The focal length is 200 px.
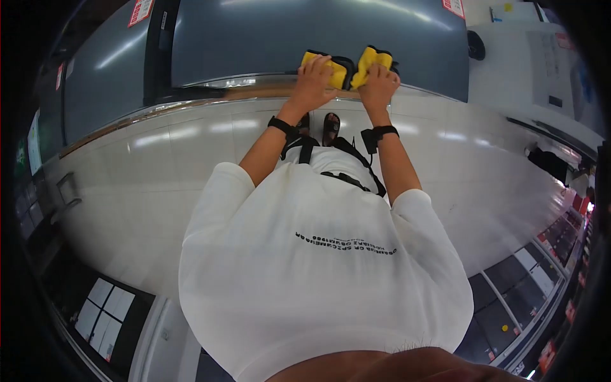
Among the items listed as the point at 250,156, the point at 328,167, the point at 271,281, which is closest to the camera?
the point at 271,281

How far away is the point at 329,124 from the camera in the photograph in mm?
1338

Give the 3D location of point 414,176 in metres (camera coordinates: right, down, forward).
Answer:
(0.224, -0.034, 0.396)

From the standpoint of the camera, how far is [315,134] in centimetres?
136.0

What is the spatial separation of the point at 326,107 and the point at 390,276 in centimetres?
132.0

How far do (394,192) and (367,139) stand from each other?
0.593ft

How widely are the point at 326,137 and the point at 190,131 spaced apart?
3.557 ft

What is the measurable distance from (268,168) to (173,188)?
1.558 m

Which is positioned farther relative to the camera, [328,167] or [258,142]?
[328,167]

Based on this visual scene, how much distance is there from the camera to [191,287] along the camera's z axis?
0.154 m

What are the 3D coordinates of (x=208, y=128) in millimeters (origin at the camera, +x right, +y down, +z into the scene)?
(-806, -477, 1285)

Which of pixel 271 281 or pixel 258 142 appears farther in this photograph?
pixel 258 142

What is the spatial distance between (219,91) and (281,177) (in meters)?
1.096

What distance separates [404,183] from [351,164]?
15.8 centimetres

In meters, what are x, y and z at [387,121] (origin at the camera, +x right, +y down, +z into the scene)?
(0.190, -0.182, 0.458)

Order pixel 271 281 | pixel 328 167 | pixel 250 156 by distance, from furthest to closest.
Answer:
pixel 328 167 → pixel 250 156 → pixel 271 281

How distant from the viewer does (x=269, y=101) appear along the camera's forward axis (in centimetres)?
132.2

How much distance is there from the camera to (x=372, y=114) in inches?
18.30

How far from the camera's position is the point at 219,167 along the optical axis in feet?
1.096

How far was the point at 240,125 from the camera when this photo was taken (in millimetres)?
1318

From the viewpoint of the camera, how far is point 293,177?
14.35 inches

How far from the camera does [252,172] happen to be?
38.5 centimetres
